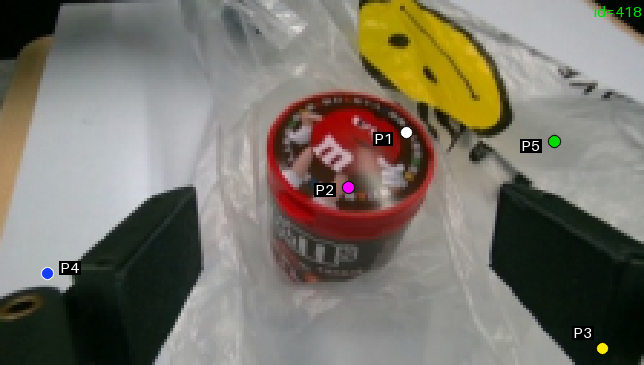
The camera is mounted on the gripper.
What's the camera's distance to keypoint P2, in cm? Approximately 12.9 centimetres.
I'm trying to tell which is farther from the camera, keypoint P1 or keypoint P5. keypoint P5
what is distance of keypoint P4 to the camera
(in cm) Depth: 17.8 centimetres.
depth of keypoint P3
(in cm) Keypoint P3 sits about 6.9 centimetres away.
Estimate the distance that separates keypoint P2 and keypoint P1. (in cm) 3.7 centimetres or so.
